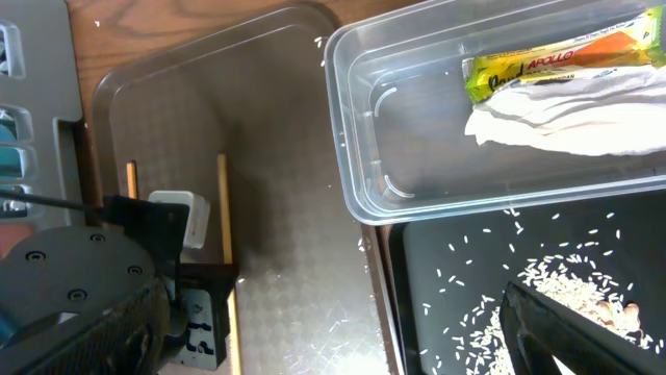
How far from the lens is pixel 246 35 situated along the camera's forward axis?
35.2 centimetres

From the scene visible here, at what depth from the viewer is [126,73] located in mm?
392

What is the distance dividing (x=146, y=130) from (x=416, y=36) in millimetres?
306

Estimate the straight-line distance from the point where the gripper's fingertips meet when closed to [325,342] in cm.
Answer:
25.6

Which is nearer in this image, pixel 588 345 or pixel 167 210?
pixel 588 345

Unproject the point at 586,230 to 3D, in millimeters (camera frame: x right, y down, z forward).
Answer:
(206, 36, 269)

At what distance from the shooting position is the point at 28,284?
0.13m

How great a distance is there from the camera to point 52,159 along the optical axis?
0.37 metres

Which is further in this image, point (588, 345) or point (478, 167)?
point (478, 167)

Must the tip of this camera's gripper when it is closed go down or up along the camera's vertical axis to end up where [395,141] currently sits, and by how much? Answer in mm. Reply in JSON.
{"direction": "up", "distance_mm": 75}

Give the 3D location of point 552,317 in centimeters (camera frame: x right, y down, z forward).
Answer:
(4.9, 2.9, 7.4)

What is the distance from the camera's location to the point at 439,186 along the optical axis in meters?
0.29

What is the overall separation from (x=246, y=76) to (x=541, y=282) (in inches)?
13.16

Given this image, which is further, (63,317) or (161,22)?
(161,22)

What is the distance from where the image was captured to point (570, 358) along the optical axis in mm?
68

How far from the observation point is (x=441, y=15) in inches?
10.02

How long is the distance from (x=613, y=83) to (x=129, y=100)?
465 mm

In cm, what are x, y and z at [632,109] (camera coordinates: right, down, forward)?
(21.6, -5.4, 23.9)

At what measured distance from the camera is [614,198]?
264 millimetres

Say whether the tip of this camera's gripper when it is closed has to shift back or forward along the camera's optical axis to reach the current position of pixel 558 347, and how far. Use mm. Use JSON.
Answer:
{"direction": "back", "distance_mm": 23}

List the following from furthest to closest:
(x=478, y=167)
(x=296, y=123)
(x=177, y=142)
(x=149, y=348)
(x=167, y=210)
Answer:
(x=177, y=142)
(x=296, y=123)
(x=478, y=167)
(x=167, y=210)
(x=149, y=348)

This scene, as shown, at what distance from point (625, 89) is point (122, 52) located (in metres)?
0.49

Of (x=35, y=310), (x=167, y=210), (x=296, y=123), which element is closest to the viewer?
(x=35, y=310)

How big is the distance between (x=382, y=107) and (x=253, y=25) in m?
0.16

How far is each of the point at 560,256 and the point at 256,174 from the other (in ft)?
0.92

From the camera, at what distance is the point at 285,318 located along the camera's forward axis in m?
0.33

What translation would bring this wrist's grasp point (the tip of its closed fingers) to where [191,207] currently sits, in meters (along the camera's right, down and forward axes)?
(-0.101, -0.019, 0.152)
